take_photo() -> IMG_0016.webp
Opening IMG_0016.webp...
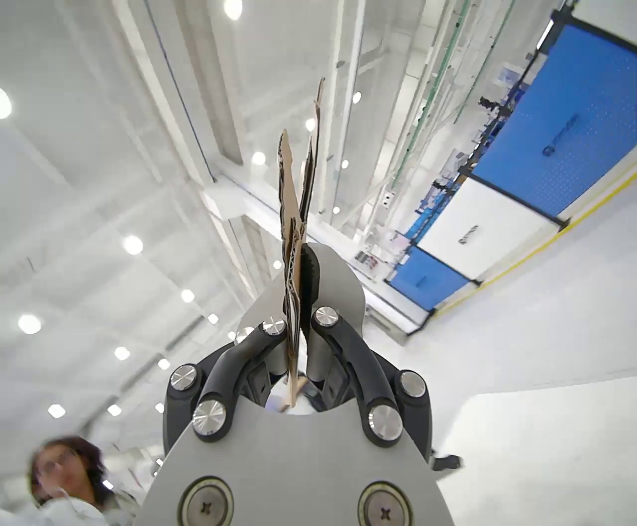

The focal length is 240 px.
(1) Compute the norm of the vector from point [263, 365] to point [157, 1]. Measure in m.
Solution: approximately 3.93 meters
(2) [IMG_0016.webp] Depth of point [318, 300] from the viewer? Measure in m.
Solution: approximately 0.10 meters
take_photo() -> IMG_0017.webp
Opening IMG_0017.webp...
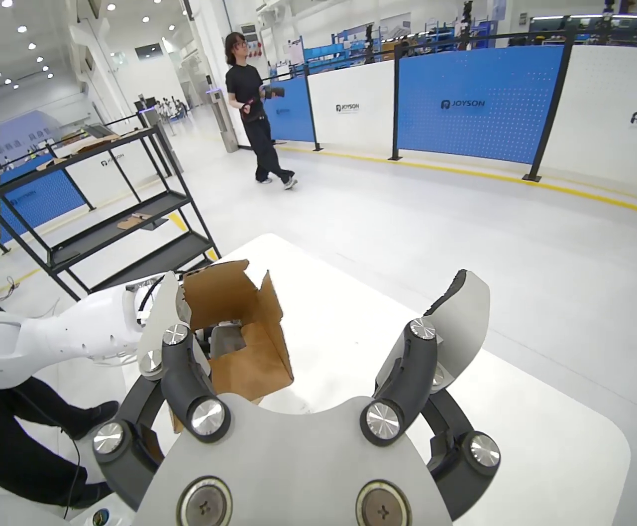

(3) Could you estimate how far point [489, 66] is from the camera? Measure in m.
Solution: approximately 1.88 meters
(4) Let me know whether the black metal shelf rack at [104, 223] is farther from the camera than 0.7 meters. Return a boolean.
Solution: true
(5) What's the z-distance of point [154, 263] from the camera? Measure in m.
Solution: approximately 1.40 meters
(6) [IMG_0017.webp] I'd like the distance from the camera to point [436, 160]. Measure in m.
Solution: approximately 2.67 meters
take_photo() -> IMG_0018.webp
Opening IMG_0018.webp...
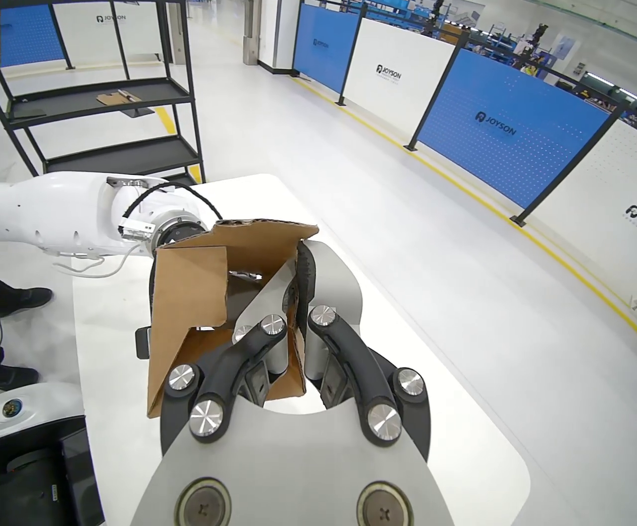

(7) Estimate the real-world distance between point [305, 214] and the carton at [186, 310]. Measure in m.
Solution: approximately 0.61 meters
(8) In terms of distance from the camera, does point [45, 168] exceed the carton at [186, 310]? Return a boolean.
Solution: true
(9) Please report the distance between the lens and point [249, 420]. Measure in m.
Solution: approximately 0.06 meters
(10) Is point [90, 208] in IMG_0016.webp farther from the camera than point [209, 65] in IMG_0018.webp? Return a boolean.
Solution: false
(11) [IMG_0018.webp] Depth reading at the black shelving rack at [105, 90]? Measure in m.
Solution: approximately 1.05 meters
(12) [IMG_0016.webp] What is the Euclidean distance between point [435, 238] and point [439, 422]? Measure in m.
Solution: approximately 2.39 meters
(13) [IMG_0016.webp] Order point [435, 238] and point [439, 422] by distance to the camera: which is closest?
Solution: point [439, 422]
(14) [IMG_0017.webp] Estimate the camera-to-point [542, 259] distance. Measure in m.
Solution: approximately 1.35 meters
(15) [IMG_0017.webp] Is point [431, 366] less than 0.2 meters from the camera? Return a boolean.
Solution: true
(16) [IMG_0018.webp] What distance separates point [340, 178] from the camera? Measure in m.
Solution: approximately 2.08 meters
